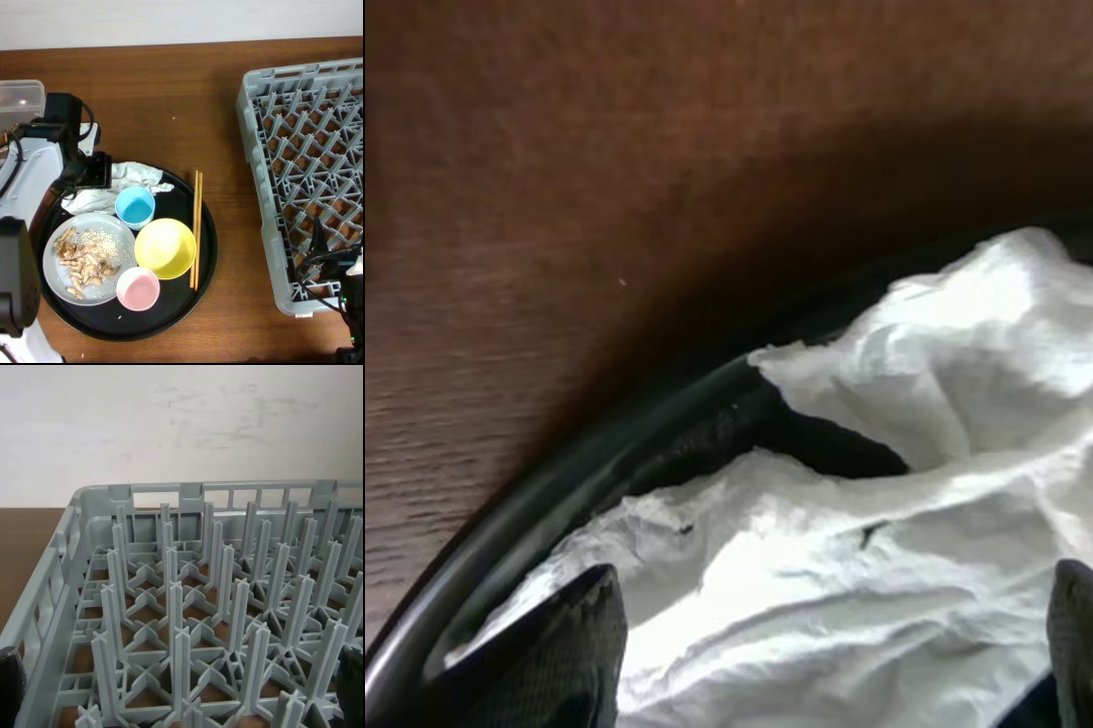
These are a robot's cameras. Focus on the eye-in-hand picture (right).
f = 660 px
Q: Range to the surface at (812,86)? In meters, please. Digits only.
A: 0.121
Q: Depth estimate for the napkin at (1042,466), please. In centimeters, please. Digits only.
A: 11.3
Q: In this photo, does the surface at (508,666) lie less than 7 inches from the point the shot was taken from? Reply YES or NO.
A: YES
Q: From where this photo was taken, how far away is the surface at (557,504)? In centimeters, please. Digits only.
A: 12.7
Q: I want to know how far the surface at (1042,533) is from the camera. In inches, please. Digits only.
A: 4.9
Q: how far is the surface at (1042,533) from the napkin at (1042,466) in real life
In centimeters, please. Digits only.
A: 2.0
